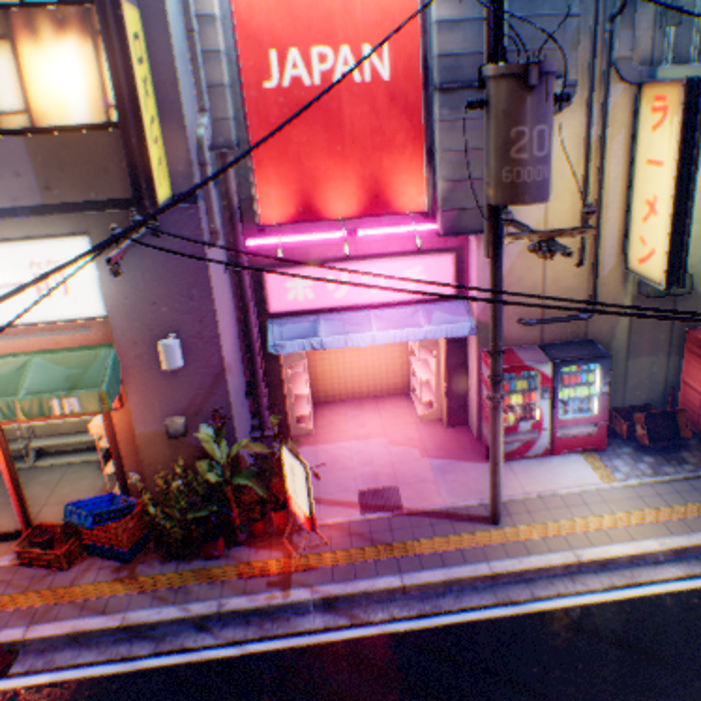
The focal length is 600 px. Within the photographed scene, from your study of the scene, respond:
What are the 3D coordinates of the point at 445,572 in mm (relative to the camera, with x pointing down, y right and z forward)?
(3402, 1479, 9406)

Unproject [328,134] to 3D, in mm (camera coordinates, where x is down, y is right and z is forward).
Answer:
(-3673, -351, 9962)

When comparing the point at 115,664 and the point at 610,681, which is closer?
the point at 610,681

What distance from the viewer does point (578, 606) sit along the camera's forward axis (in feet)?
29.0

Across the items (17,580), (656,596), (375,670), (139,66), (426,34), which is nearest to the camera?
(139,66)

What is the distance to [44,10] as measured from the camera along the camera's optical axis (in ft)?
26.9

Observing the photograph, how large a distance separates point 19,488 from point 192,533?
3.28m

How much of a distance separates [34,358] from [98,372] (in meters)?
1.06

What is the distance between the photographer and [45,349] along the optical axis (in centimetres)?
970

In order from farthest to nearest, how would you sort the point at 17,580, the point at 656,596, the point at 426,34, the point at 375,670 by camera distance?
1. the point at 17,580
2. the point at 426,34
3. the point at 656,596
4. the point at 375,670

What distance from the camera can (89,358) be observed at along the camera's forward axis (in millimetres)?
9440

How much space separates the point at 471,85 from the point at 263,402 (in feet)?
22.3

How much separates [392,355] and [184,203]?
719 centimetres

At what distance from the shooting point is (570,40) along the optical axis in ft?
31.9

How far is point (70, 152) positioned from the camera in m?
8.34

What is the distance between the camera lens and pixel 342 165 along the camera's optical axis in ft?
33.4

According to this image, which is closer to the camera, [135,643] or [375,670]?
[375,670]

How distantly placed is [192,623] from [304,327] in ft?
17.6

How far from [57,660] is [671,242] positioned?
445 inches

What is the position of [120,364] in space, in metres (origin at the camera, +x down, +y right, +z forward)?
(0.19, -3.57, 9.57)

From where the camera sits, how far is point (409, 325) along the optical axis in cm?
1174

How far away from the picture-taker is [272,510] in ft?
34.3

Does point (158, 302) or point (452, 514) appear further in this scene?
point (452, 514)
